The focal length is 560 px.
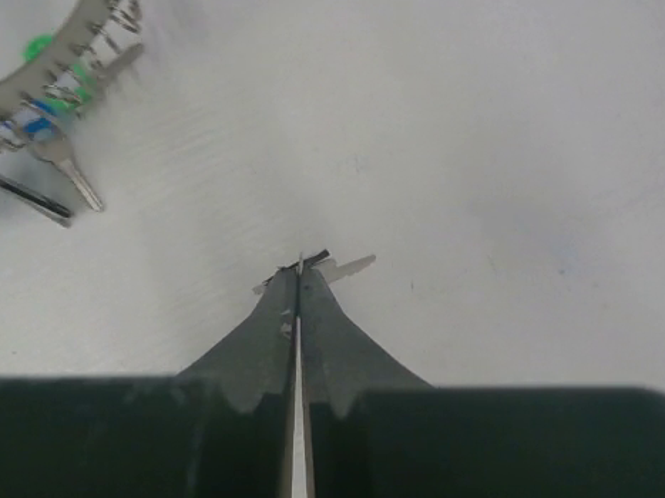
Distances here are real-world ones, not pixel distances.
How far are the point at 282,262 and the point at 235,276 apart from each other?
24mm

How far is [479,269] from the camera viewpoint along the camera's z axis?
28.9cm

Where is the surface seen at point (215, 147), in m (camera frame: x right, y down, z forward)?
(-0.060, -0.052, 0.280)

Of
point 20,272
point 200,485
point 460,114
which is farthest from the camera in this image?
point 460,114

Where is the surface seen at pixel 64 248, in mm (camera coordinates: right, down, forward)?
(-133, 0, 268)

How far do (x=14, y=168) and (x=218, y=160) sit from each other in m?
0.103

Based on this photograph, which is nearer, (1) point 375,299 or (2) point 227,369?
(2) point 227,369

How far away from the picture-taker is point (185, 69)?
283mm

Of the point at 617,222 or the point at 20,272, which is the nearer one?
the point at 20,272

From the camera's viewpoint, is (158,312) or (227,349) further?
(158,312)

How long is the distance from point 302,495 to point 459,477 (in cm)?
8.7

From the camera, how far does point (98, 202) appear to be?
27.1 cm

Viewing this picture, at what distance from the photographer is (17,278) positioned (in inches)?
10.42

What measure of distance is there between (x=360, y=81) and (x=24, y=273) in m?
0.196

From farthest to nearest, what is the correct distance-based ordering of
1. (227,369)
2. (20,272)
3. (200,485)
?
(20,272) → (227,369) → (200,485)

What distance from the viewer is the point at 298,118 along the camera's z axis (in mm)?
286

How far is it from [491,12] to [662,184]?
0.429 feet

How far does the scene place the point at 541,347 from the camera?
11.35 inches

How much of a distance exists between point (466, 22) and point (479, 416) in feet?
1.006

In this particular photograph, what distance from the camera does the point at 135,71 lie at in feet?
0.918

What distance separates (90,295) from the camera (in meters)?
0.267

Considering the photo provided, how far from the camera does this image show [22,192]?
26.7 cm

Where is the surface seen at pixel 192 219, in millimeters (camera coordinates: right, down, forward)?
(-70, -15, 276)
